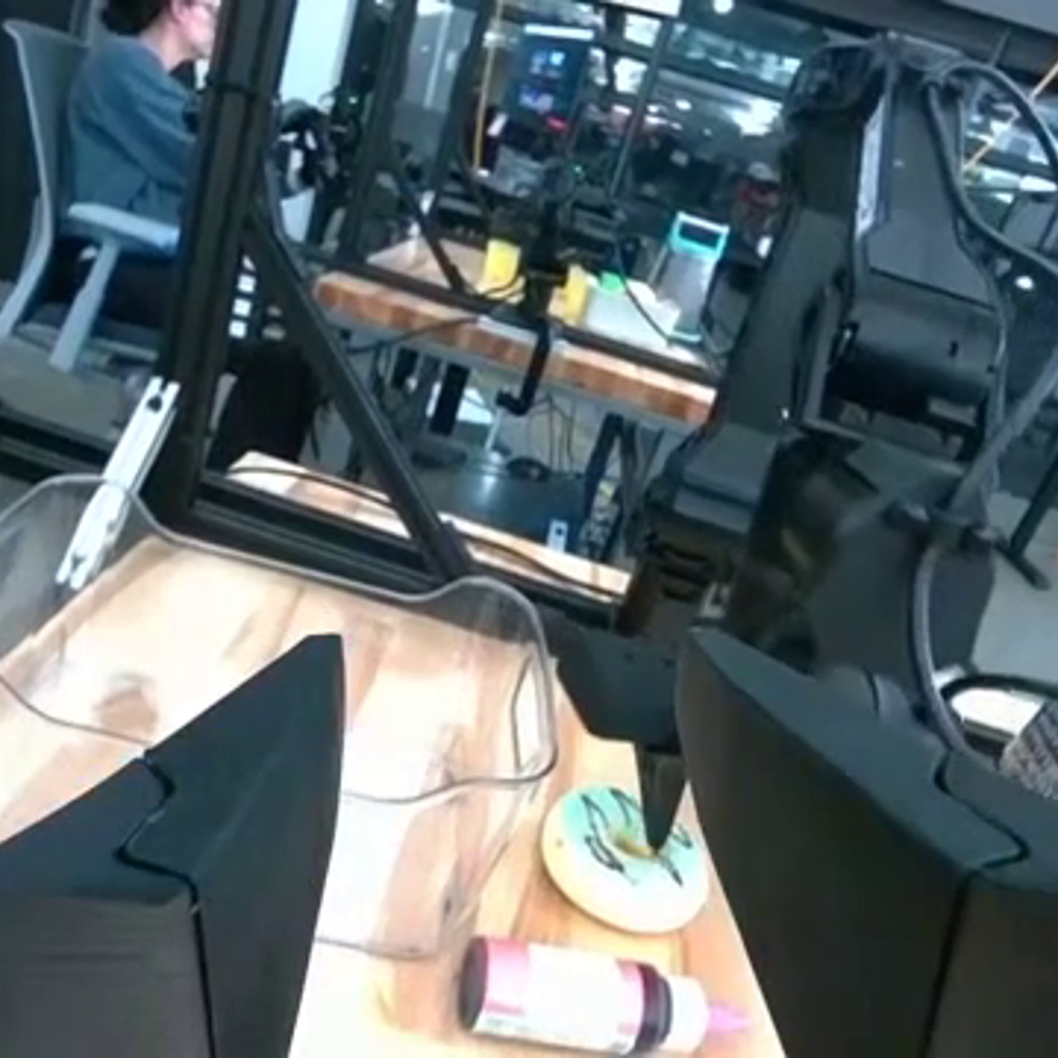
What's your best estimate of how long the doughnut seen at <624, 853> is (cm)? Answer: Around 8.0 cm, longest side.
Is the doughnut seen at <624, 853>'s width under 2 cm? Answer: no
